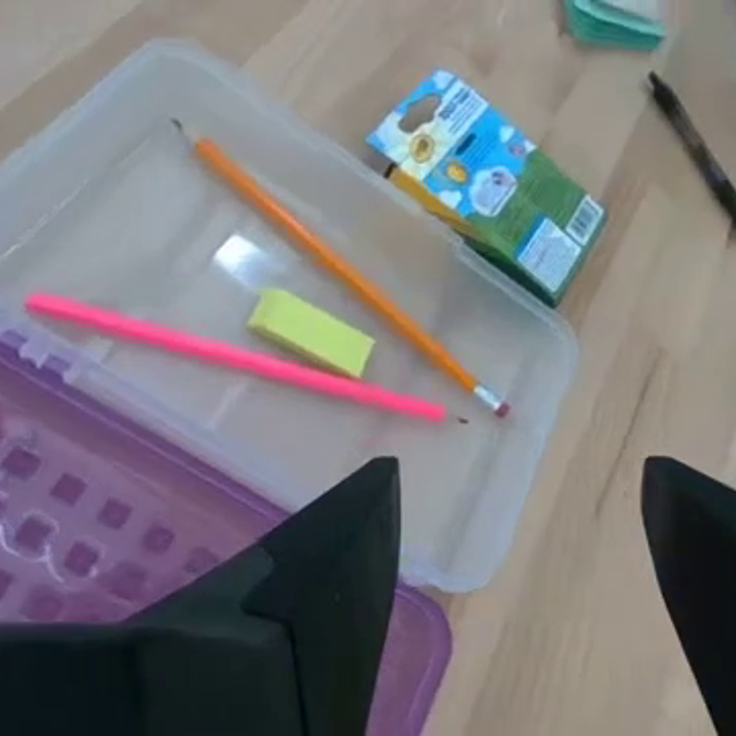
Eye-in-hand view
(1) whats the distance gripper tips -> the orange pencil seen at [340, 264]
Give it in cm. Format: JSON
Solution: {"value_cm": 20.3}
(2) Which side of the fingers is the pink pencil seen at [225, 352] on, and how far over? Give it in cm. Format: JSON Count right as positive.
Solution: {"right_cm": -10.2}
(3) how much further forward from the fingertips to the pink pencil seen at [225, 352]
Give it in cm. Format: JSON
Solution: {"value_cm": 14.4}
